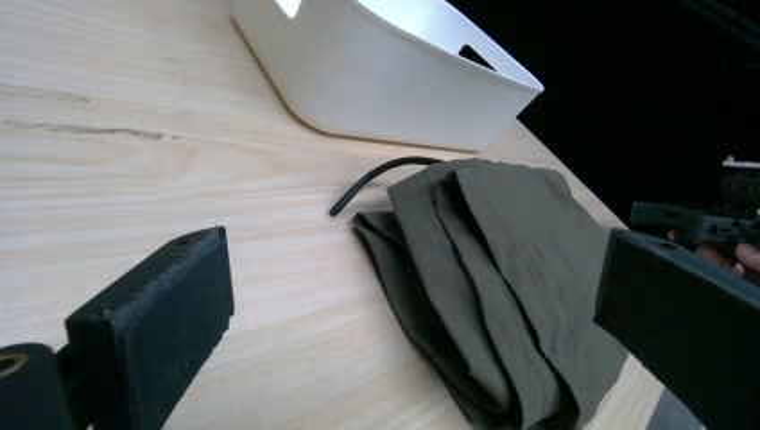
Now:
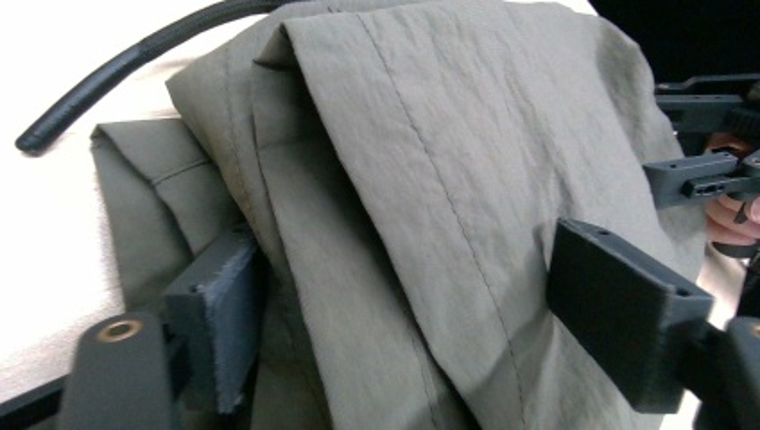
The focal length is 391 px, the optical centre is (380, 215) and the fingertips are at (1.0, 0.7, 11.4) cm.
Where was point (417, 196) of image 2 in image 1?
[493, 225]
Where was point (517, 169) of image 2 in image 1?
[524, 222]
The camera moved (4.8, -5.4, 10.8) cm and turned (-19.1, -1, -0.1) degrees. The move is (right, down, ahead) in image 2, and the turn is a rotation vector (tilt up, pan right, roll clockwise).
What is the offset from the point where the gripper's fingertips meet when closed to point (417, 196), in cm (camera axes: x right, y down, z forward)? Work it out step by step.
Match in image 1: (493, 225)
Lens distortion: small
Without the rotation = (493, 225) rotated by (19.1, 1, 0.1) degrees = (506, 91)
Shift in y = 91 - 196 = -105 px
Pixels from centre = 91 - 215 = -124 px
Depth = (focal length * move down - pixels from centre * move ahead) / shift = (391 * (-5.4) - (-124) * 10.8) / (-105) = (-2111.4 - (-1339.2)) / (-105) = -772.2 / (-105) = 7.4 cm
Right of the camera = (x - centre x) * depth / focal length = (417 - 380) * 7.4 / 391 = 0.7 cm
Down from the camera = (y - centre y) * depth / focal length = (196 - 215) * 7.4 / 391 = -0.4 cm
From the fingertips = (right, down, depth) - fingertips = (0.7, -0.4, 7.4) - (1.0, 0.7, 11.4) = (-0.3, -1.1, -4.0) cm
Between the fingers? no
